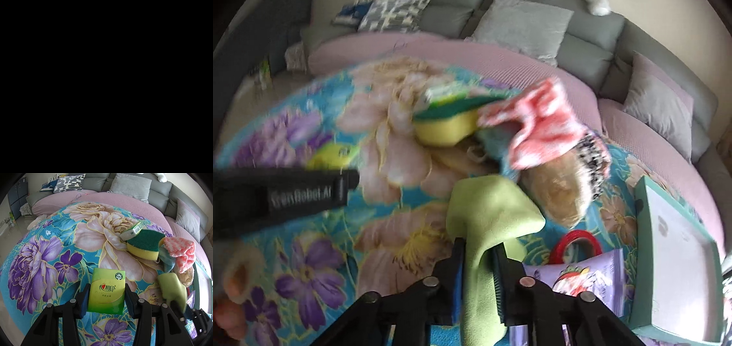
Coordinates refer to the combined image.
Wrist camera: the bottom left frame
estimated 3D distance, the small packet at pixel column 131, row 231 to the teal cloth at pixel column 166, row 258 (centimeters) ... 10.3
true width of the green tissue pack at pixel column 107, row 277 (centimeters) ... 4.5
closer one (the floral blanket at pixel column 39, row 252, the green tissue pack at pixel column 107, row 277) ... green tissue pack
